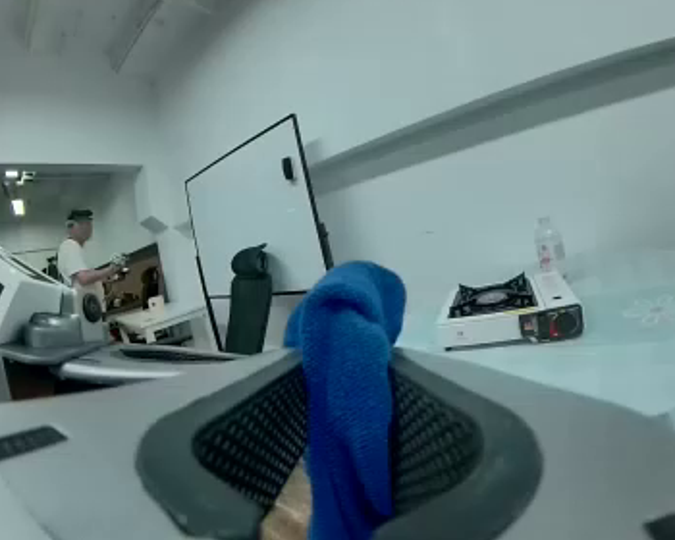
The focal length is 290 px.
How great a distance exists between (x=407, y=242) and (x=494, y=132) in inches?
26.48

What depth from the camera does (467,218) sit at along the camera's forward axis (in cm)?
125.2

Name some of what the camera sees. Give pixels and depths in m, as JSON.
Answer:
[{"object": "blue cloth", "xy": [350, 344], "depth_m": 0.097}]

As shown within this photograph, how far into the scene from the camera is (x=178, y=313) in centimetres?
211.4

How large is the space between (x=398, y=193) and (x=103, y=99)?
2.858 meters

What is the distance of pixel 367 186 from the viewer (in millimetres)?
1493

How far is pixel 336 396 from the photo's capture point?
9.7 cm

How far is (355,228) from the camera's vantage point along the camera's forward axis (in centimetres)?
159.5

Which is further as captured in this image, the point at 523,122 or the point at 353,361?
the point at 523,122

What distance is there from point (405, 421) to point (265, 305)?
1.292 meters

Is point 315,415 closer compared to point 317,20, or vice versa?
point 315,415

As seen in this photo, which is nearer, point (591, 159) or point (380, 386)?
point (380, 386)

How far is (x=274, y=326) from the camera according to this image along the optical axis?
2.151 m

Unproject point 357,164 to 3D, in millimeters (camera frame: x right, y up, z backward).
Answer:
(109, 563, -1492)

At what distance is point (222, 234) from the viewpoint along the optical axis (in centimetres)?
178.0

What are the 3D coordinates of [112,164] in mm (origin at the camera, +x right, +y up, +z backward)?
(-2044, 838, -2137)

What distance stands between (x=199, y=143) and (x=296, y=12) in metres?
1.253

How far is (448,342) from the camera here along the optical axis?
0.685 metres
